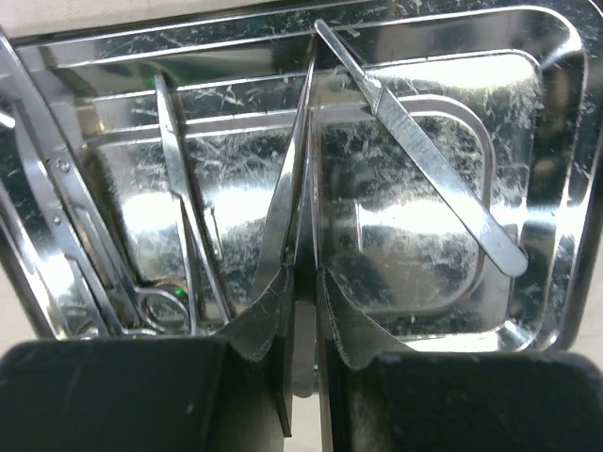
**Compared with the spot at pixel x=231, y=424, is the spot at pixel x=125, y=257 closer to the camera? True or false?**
false

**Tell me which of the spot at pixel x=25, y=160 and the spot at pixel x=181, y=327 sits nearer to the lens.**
the spot at pixel x=25, y=160

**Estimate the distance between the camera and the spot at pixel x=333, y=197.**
14.7 cm

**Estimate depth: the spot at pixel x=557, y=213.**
13.9 cm

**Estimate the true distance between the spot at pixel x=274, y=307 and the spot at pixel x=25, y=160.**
12.6 cm

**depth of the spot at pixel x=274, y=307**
9.9 cm

